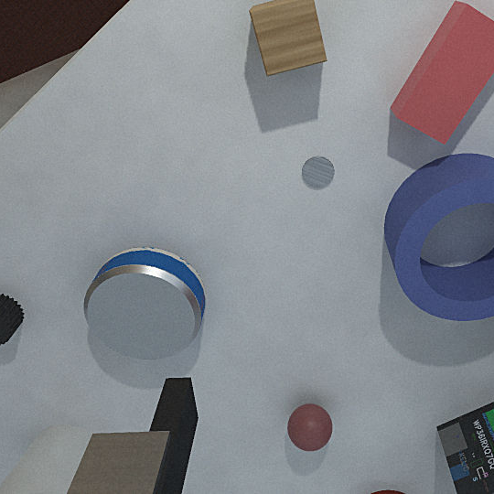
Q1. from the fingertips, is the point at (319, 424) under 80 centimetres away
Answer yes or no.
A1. Yes

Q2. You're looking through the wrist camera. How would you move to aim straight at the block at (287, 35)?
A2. 2.1 centimetres to the left and 5.1 centimetres up to line up with the block at (287, 35).

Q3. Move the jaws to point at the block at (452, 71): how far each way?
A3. Roughly 7.8 centimetres to the right and 2.9 centimetres up.

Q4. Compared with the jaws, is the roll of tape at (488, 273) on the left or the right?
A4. Hmm, right.

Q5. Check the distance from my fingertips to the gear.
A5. Close to 36.6 centimetres.

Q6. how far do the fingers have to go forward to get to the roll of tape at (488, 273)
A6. 23.9 centimetres ahead.

